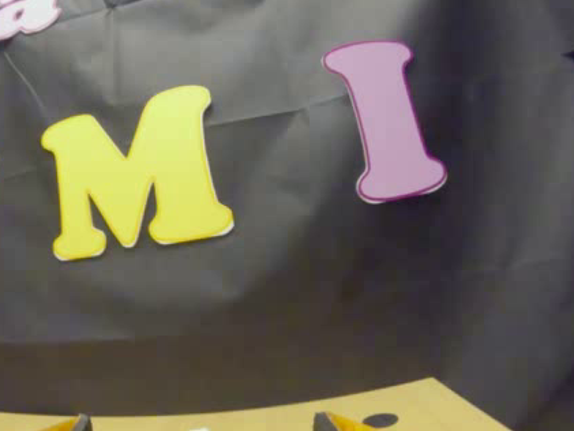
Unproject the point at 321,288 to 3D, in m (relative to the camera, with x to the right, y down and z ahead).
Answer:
(0.054, 0.125, 0.658)

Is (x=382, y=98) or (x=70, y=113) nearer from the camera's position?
(x=382, y=98)

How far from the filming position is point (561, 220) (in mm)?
599

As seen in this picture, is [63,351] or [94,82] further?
[94,82]

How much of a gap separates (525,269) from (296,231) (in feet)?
1.225

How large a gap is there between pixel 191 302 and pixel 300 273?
182 millimetres

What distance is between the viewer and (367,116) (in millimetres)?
647

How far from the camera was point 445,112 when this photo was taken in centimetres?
64.3

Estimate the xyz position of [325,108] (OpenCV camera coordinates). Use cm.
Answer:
(6.5, -19.3, 68.0)

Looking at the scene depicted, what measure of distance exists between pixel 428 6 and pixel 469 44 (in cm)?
10.5

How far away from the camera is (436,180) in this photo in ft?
2.063

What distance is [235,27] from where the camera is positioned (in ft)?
2.499

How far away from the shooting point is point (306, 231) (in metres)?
0.659

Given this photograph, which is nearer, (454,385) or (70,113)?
(454,385)

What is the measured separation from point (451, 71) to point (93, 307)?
0.756 meters

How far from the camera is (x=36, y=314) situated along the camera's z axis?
0.685 meters

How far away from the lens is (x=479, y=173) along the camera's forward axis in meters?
0.633

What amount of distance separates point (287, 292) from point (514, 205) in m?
0.392

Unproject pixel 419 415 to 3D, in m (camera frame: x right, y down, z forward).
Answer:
(0.198, 0.309, 0.535)

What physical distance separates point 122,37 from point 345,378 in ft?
2.796

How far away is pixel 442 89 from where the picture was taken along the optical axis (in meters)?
0.647
